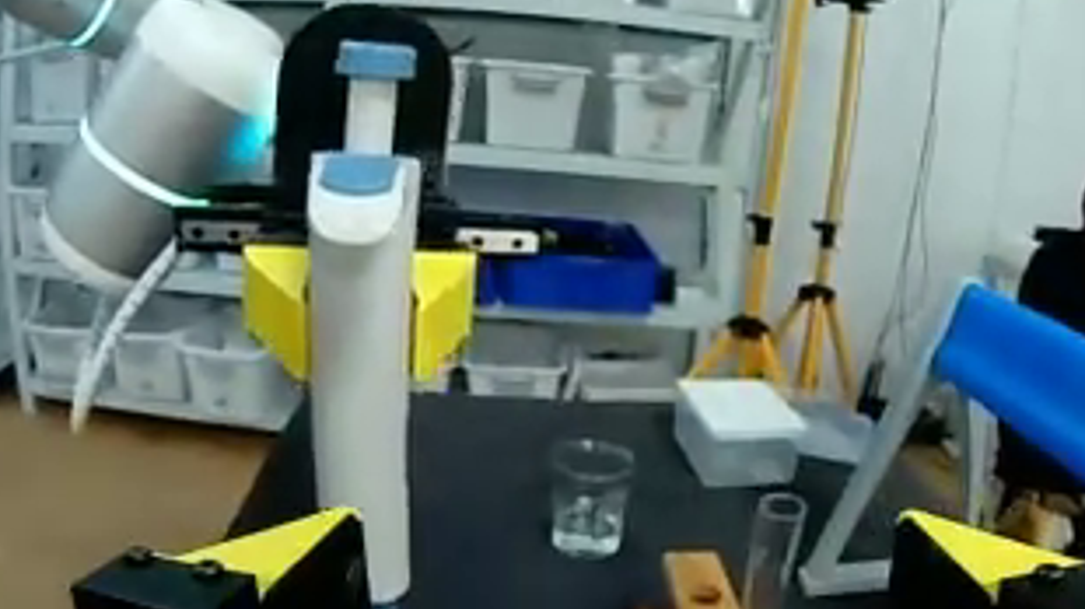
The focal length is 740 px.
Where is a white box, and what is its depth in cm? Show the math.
Position in the image: (530, 92)
Endpoints: (488, 105), (582, 105)
Size in pixels = 582 - 488 = 94 px
Real size ≈ 25.3 cm
Distance from the camera = focal length × real size / size in pixels = 740 × 25.3 / 94 = 199.2 cm
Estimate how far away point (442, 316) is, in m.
0.18
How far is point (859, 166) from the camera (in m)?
2.64
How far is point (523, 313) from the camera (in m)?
2.00
